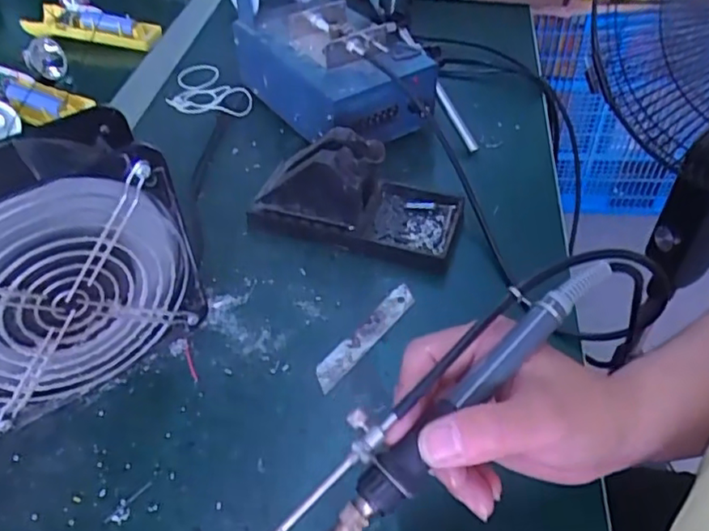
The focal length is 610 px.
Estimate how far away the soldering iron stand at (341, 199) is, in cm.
46.7
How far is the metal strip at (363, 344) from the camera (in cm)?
41.0
